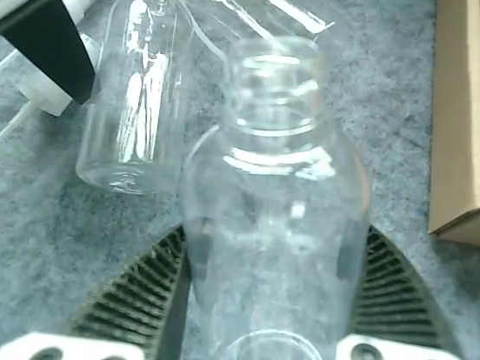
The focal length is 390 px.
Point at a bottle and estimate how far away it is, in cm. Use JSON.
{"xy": [130, 153], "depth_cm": 15.8}
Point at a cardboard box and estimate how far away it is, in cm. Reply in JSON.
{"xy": [472, 172], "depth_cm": 13.4}
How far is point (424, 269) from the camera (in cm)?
16.3
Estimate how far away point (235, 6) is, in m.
0.224
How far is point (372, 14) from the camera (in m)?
0.218
